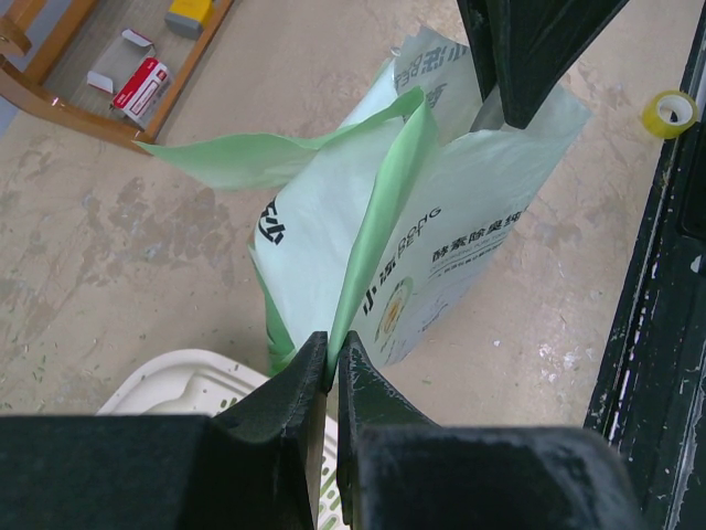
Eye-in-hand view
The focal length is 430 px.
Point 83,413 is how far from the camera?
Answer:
16.5 in
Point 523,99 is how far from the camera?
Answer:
8.7 in
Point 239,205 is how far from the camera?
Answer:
18.2 in
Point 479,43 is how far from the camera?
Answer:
8.8 in
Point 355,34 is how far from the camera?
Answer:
19.9 in
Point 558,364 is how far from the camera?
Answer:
16.0 in
